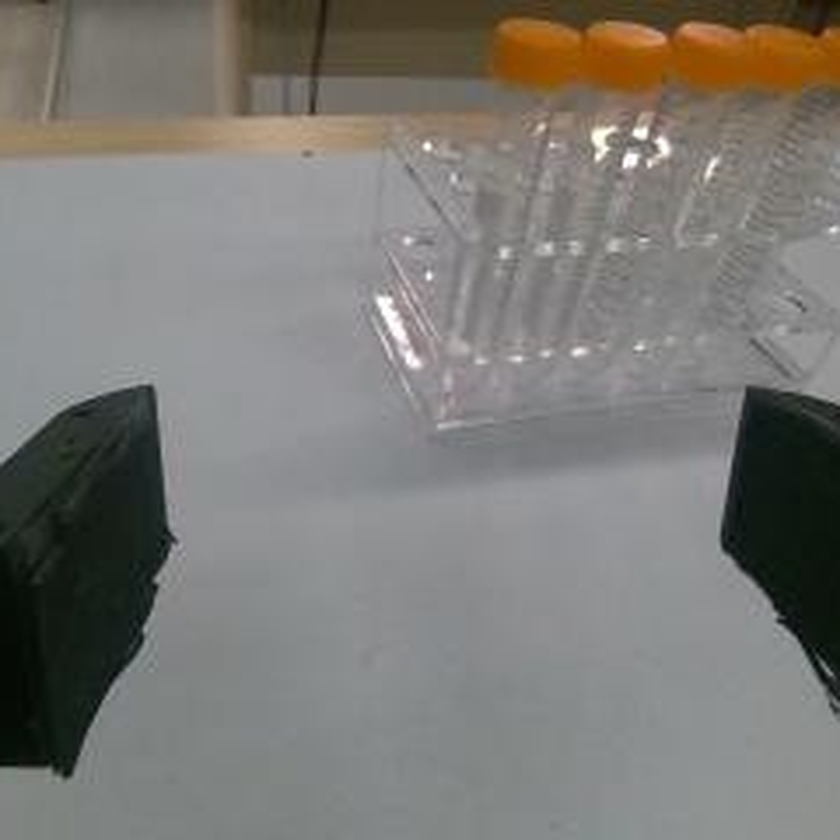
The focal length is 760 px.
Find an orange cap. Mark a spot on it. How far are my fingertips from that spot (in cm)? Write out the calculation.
Where the fingertips would meet: at (434, 433), depth ≈ 11.2 cm
Orange cap: at (533, 47), depth ≈ 17.7 cm
Ahead = object depth - fingertip depth = 17.7 - 11.2 = 6.5 cm
Right of the fingertips ≈ 2.9 cm
Down from the fingertips ≈ -8.9 cm
Straight-line distance = sqrt(ahead^2 + right^2 + down^2) = sqrt(6.5^2 + 2.9^2 + (-8.9)^2) = 11.4 cm
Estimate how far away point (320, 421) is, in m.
0.252
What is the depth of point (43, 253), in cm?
31.2
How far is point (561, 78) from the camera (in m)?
0.182
